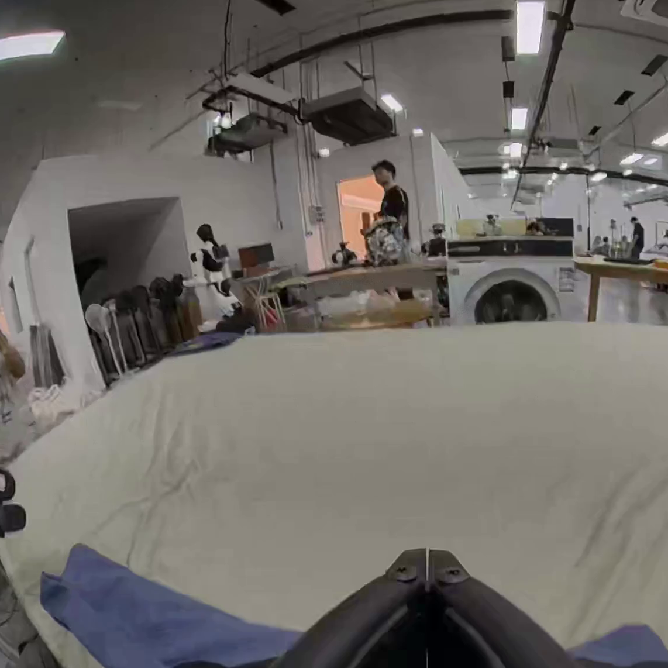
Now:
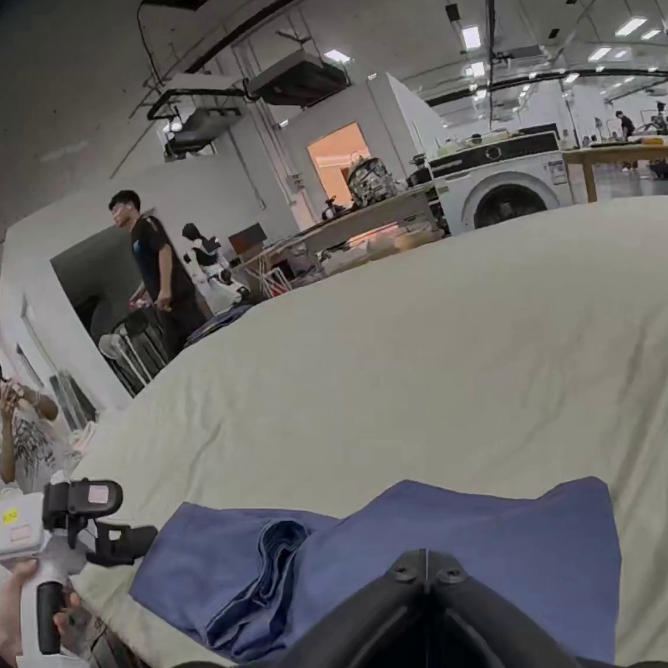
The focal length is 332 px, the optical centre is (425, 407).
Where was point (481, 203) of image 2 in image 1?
[487, 292]
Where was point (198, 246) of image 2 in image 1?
[207, 249]
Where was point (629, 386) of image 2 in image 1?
[586, 557]
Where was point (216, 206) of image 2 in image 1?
[236, 214]
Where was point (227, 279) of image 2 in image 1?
[226, 291]
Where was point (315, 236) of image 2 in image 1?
[321, 282]
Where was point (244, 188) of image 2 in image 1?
[268, 204]
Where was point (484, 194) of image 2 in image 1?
[492, 285]
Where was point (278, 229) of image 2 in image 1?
[287, 254]
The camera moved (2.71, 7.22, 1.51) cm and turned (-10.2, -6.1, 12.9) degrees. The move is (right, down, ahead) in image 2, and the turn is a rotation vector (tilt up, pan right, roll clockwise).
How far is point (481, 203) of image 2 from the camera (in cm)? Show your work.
In image 1: (487, 292)
Lens distortion: too large to triangulate
Estimated depth: about 131.9 cm
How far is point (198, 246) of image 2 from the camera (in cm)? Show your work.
In image 1: (207, 249)
Lens distortion: too large to triangulate
Estimated depth: about 299.3 cm
